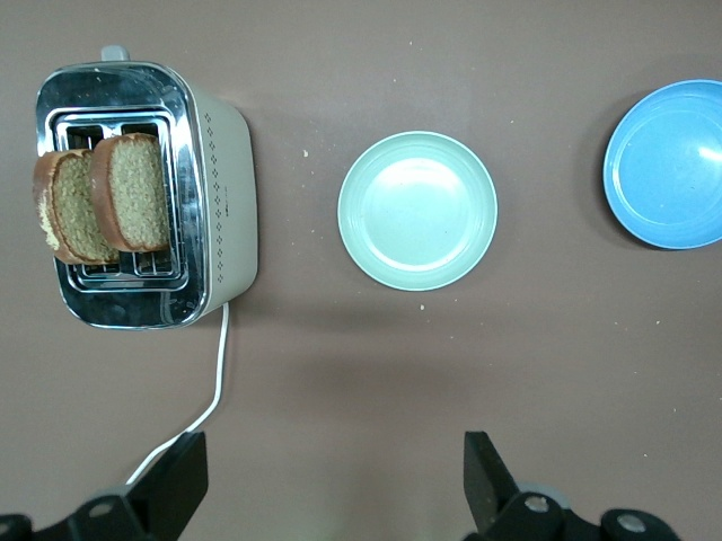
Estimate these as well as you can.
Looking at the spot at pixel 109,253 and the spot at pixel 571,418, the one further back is the spot at pixel 571,418.
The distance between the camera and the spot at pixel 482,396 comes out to 607 mm.
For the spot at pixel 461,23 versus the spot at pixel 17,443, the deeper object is the spot at pixel 17,443.
